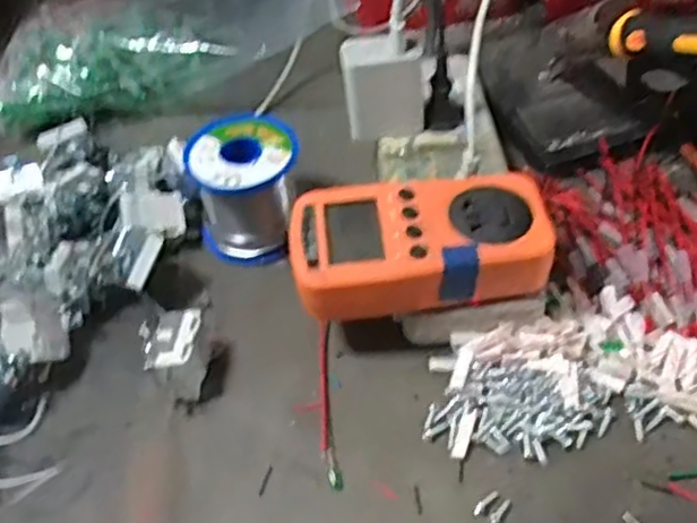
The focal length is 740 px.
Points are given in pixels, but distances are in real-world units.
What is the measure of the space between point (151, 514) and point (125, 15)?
1.325 ft

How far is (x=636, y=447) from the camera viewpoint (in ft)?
1.171

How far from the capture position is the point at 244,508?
1.154ft

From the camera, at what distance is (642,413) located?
1.195ft

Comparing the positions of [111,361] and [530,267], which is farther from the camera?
[111,361]

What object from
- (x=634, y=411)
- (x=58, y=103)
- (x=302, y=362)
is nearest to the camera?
(x=634, y=411)

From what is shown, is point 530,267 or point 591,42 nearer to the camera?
point 530,267

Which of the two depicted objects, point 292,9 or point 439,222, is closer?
point 439,222

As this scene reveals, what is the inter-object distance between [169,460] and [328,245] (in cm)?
13.3

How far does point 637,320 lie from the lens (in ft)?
1.295

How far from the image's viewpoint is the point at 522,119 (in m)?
0.505

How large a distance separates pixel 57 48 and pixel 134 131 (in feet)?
0.249

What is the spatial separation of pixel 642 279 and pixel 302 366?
194 mm

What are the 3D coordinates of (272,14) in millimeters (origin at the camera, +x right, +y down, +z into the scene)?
(-56, -183, 551)

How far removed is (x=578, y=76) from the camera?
527mm

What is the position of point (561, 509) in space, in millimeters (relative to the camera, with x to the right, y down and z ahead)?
(98, 114, 341)

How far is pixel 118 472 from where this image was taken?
371 millimetres

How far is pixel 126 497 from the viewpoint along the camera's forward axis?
1.184 feet

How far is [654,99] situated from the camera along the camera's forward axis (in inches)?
19.89

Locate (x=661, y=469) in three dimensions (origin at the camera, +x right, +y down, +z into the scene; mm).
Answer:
(148, 98, 349)

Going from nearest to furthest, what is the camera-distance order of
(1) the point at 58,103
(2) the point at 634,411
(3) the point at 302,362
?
(2) the point at 634,411 → (3) the point at 302,362 → (1) the point at 58,103

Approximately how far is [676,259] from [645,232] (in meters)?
0.024

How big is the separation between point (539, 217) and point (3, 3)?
53.2 centimetres
